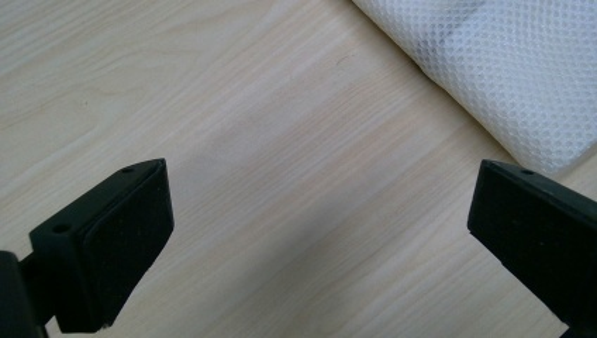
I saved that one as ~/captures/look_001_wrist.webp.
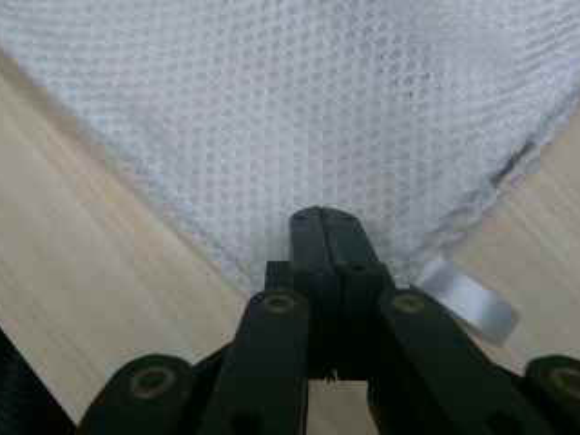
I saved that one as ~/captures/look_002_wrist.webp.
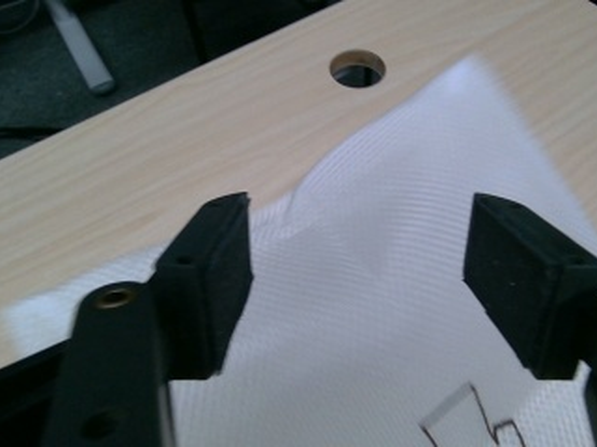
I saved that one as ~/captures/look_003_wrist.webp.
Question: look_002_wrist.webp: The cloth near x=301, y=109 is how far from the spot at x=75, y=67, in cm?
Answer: 6.8cm

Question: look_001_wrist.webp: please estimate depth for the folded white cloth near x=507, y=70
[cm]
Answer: 16.6cm

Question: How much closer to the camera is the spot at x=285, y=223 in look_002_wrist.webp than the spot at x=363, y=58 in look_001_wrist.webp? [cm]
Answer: 7.6cm

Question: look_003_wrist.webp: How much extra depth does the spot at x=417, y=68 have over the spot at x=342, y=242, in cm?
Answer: 8.1cm

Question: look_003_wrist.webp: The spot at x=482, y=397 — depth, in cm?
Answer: 22.3cm

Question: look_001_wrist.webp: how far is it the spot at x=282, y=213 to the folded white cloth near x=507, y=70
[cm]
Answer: 14.6cm

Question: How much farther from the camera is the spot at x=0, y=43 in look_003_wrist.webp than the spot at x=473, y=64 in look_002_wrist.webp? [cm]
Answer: 143.4cm

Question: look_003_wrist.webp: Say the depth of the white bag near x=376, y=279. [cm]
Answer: 26.2cm

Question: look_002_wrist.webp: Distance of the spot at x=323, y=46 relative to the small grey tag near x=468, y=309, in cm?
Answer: 8.6cm

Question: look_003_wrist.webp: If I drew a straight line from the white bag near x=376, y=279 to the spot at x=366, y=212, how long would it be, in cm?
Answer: 5.1cm

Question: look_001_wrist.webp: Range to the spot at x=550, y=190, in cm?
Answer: 7.0cm

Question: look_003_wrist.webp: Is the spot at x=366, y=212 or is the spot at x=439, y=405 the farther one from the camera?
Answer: the spot at x=366, y=212

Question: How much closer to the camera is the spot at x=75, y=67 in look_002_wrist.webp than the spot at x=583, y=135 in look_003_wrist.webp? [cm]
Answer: 19.6cm

